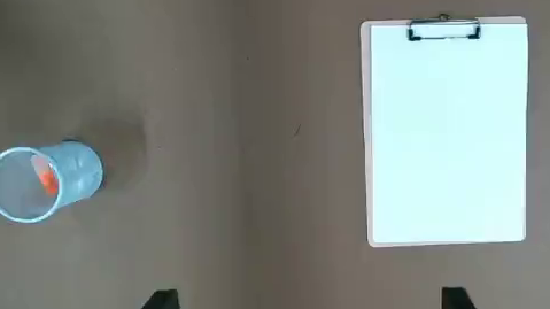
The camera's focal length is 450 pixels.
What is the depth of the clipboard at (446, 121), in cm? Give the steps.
Real span ≈ 31.2 cm
Edge pixels: (443, 15), (450, 242)
Span in pixels = sqrt((450 - 443)^2 + (242 - 15)^2) = 227 px
Depth = focal length * real span / span in pixels = 450 * 31.2 / 227 = 61.9 cm
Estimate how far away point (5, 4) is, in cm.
58.9
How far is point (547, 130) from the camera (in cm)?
60.7
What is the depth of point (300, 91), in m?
0.601
